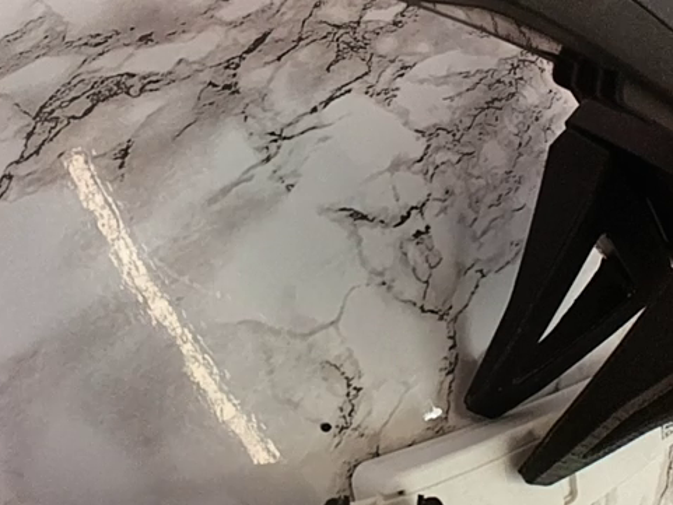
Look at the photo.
Question: Guess how far the surface at (111, 161) is from the lens. A rough figure will do.
Answer: 11 cm

Question: Guess how far the surface at (486, 93) is from the lens. A rough figure will do.
Answer: 16 cm

Question: Guess how far the surface at (437, 337) is from the lens. A rough figure will do.
Answer: 13 cm

